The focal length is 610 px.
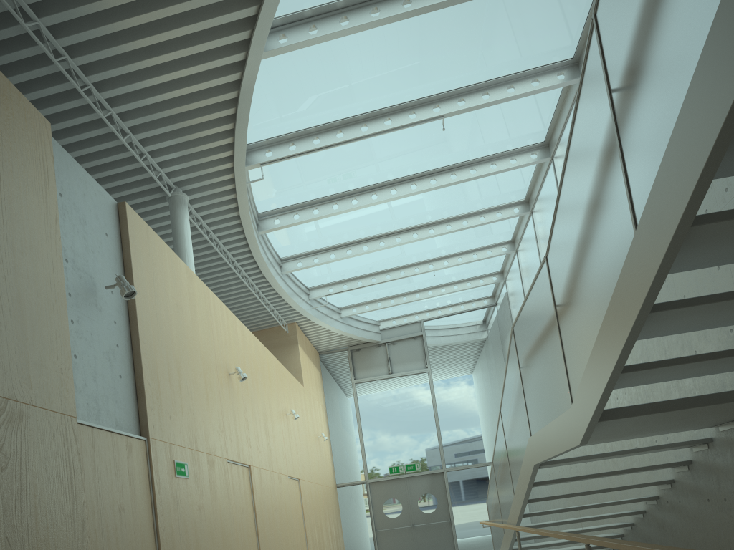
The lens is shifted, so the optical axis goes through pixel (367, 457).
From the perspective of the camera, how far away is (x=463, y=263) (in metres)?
12.4

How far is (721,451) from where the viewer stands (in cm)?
517

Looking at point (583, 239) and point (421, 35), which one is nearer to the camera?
point (583, 239)

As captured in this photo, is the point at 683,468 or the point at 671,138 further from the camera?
the point at 683,468

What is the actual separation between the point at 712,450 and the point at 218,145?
579cm

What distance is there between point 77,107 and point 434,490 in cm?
1148

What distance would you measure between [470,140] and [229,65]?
13.0 feet

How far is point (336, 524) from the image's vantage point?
14.6 metres

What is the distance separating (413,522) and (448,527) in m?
0.87

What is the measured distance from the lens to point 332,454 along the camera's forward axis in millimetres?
15725

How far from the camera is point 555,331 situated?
3.96 m

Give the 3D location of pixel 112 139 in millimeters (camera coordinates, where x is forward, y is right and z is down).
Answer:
(6100, -2552, -3187)

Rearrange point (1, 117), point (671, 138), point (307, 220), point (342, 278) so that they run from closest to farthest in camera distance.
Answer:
point (671, 138)
point (1, 117)
point (307, 220)
point (342, 278)

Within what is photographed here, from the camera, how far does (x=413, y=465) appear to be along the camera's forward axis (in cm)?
1544

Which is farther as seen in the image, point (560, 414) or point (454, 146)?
point (454, 146)

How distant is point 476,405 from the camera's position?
610 inches

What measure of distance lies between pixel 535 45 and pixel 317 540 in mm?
8468

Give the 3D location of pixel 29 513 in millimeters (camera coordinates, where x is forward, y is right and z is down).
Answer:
(3346, -1853, 312)

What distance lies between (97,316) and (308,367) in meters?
9.40

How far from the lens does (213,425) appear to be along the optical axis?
6671 mm

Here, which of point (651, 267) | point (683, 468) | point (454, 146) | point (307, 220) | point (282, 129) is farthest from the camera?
point (307, 220)

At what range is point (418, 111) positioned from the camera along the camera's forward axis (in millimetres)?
7363

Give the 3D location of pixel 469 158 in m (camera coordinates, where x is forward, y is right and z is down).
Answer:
(8.84, 1.48, -4.34)
